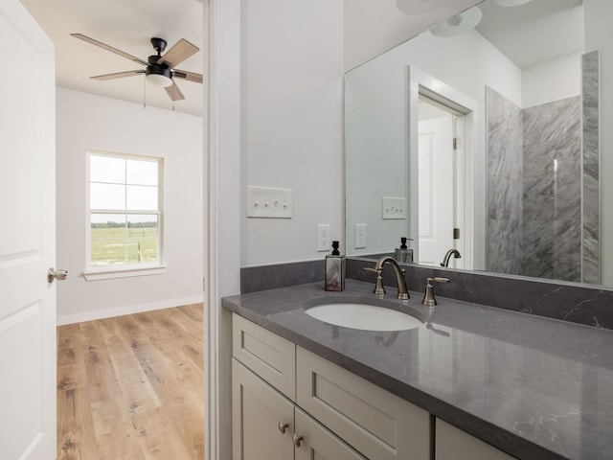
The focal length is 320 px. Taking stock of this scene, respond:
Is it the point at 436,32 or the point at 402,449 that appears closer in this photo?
the point at 402,449

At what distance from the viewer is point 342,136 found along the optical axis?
159 cm

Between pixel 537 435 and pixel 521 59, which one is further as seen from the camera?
pixel 521 59

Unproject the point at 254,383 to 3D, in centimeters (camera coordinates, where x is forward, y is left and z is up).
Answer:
(102, 16, -48)

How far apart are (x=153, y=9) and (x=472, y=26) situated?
7.15 ft

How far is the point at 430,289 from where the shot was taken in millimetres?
1064

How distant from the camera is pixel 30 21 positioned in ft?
4.13

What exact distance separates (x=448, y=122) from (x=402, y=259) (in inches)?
22.9

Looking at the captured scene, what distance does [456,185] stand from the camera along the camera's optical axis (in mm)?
1256

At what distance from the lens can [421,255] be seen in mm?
1342

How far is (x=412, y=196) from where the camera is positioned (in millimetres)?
1409

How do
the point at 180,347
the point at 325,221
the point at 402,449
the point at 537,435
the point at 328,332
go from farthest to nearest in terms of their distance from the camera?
1. the point at 180,347
2. the point at 325,221
3. the point at 328,332
4. the point at 402,449
5. the point at 537,435

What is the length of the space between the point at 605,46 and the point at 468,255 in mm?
683

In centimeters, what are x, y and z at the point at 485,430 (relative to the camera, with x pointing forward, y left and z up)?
(44, -25, -28)

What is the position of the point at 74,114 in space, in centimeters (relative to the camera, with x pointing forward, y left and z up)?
(353, 254, 126)

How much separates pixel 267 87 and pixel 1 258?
3.72 ft

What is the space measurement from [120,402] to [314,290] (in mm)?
1616

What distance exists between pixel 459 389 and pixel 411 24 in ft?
4.37

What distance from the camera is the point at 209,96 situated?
1.19 m

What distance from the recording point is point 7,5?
3.63ft

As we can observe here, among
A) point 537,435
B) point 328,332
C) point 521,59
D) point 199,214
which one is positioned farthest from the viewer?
point 199,214

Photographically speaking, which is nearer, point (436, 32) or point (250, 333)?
point (250, 333)

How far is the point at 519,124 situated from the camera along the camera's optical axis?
1.01 meters
